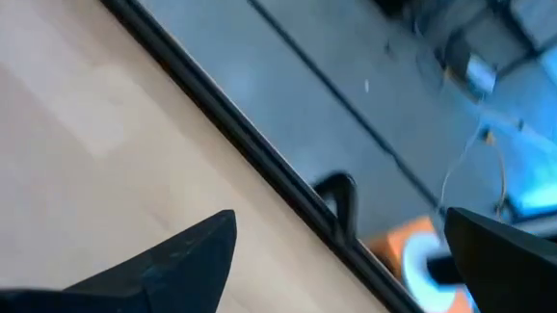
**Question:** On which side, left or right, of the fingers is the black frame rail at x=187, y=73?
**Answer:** I'm going with left.

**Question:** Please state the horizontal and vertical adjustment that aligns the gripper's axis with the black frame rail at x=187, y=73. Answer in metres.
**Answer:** Shift 0.130 m left and 0.041 m up.

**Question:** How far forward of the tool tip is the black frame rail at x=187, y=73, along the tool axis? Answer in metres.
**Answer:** About 0.227 m, forward only.

